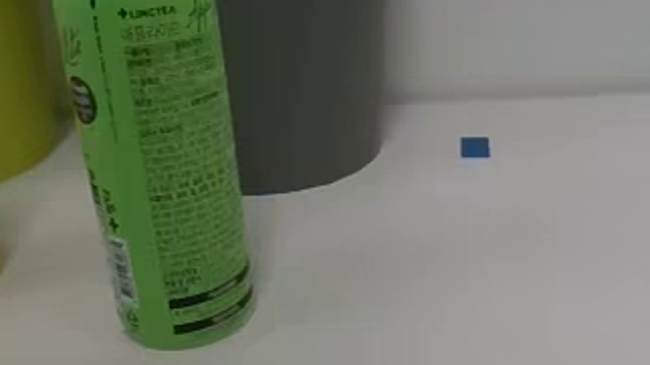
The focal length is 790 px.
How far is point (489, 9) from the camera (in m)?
0.618
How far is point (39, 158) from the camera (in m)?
0.585
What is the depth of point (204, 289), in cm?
34.2
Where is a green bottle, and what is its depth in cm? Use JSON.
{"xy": [138, 27], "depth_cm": 29.1}
